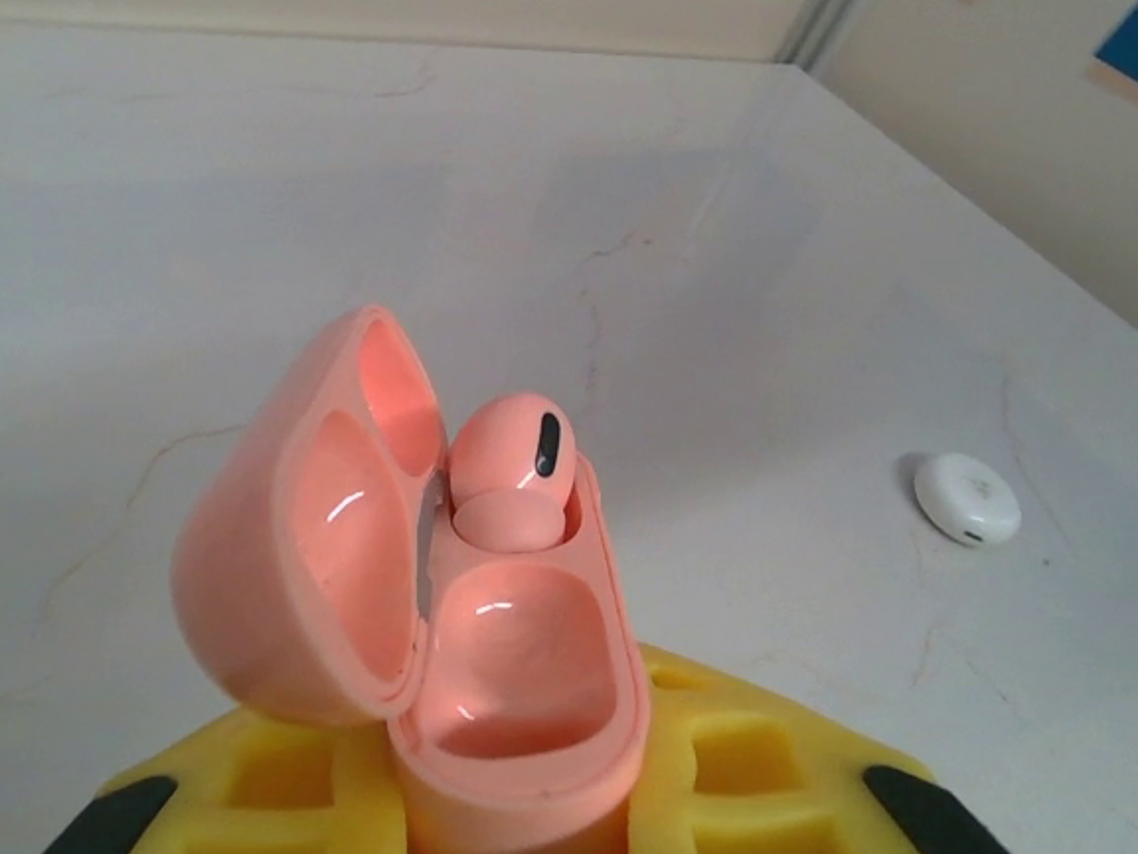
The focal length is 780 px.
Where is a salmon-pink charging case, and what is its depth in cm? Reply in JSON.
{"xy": [494, 659], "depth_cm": 7.3}
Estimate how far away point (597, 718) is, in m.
0.066
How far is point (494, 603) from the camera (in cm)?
7.7
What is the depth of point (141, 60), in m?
0.419
